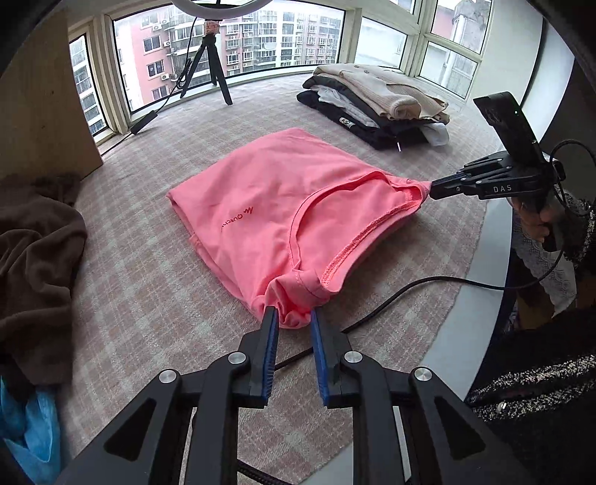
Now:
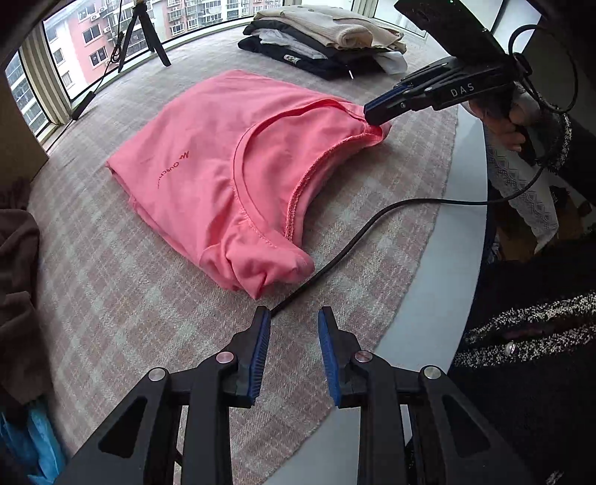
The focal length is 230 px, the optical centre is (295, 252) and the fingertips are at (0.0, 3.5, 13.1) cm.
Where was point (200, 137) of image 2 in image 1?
[264, 195]
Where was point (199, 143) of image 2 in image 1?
[263, 201]
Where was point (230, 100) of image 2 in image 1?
[292, 163]
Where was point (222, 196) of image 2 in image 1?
[279, 255]
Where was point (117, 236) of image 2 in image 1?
[173, 267]
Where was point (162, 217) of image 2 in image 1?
[223, 262]
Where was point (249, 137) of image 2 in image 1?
[307, 206]
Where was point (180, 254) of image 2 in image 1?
[236, 298]
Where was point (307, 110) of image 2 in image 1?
[359, 185]
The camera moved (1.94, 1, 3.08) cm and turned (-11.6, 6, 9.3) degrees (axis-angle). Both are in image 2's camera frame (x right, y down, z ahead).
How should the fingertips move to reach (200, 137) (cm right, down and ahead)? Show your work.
Same point in image 1: (264, 195)
Lens distortion: too large to triangulate
Depth ~ 18.5 cm
Right of the camera ~ -9.0 cm
Down from the camera ~ -10.9 cm
Offset = (right, down, depth) - fingertips = (-9.0, -10.9, 18.5) - (0.0, 3.5, 13.1) = (-9.0, -14.4, 5.4) cm
Is that point where the fingertips would close? no
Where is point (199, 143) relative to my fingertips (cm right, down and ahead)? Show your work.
Same point in image 1: (263, 201)
Lens distortion: too large to triangulate
Depth ~ 18.2 cm
Right of the camera ~ -8.8 cm
Down from the camera ~ -10.1 cm
Offset = (right, down, depth) - fingertips = (-8.8, -10.1, 18.2) - (0.0, 3.5, 13.1) = (-8.8, -13.6, 5.1) cm
Is that point where the fingertips would close? no
